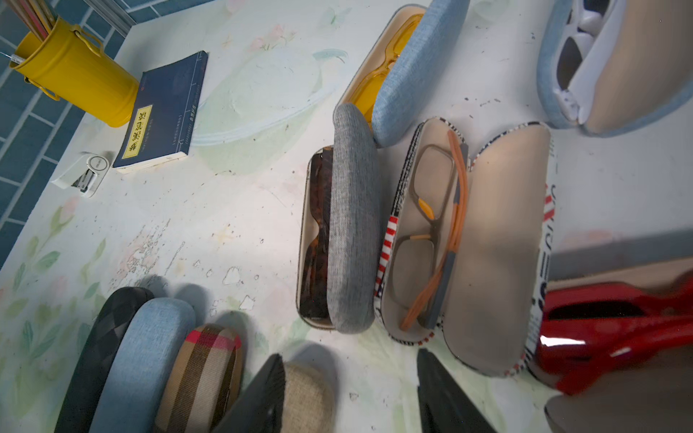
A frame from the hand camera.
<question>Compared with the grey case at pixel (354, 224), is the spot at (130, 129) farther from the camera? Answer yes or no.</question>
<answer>Yes.</answer>
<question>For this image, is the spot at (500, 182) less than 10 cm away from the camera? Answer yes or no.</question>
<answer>No.</answer>
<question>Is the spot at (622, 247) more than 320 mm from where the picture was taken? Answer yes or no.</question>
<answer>No.</answer>
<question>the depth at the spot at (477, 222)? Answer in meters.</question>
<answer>The spot at (477, 222) appears at a camera distance of 0.191 m.</answer>
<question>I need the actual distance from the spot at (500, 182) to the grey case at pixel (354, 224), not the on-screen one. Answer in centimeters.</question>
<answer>Between the spot at (500, 182) and the grey case at pixel (354, 224), the distance is 12.2 cm.</answer>
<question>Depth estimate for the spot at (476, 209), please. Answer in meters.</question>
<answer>The estimated depth of the spot at (476, 209) from the camera is 0.197 m.</answer>
